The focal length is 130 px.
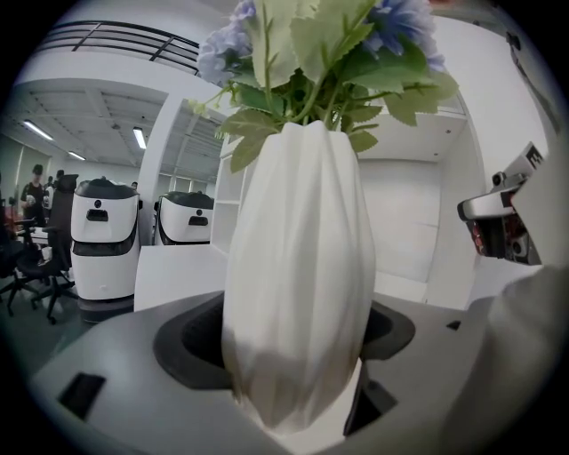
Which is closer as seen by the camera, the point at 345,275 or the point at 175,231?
the point at 345,275

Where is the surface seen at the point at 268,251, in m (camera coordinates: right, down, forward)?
(-0.008, 0.012, 0.064)

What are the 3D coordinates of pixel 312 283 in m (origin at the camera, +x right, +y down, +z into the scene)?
(0.013, 0.028, 0.060)

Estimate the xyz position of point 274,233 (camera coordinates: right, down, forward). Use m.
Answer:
(-0.006, 0.004, 0.065)

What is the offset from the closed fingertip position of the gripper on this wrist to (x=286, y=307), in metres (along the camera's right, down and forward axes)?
(-0.008, -0.015, -0.053)

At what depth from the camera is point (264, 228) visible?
0.219 feet

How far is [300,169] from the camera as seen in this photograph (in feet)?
0.228

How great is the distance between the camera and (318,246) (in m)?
0.063

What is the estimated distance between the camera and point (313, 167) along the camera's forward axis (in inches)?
2.64

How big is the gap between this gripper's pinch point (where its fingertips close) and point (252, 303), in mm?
56

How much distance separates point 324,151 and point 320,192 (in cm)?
2.5

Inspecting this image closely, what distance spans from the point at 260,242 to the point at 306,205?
2.9cm

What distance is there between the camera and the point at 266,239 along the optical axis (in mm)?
66

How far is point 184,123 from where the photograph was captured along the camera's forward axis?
1.357 meters

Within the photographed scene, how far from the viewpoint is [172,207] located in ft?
2.838

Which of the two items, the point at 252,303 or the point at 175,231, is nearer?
the point at 252,303

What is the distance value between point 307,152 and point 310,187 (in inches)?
0.94

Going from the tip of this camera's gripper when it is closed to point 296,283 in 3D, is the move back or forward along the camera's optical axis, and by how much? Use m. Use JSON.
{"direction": "back", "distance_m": 0.052}

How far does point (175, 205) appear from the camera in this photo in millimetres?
881

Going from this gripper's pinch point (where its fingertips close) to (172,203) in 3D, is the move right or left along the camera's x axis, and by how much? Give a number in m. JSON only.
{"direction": "left", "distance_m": 0.896}

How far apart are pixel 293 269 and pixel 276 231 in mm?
20

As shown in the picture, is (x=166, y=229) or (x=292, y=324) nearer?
(x=292, y=324)

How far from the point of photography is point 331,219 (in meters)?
0.063

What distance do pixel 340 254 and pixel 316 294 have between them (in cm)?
2.2
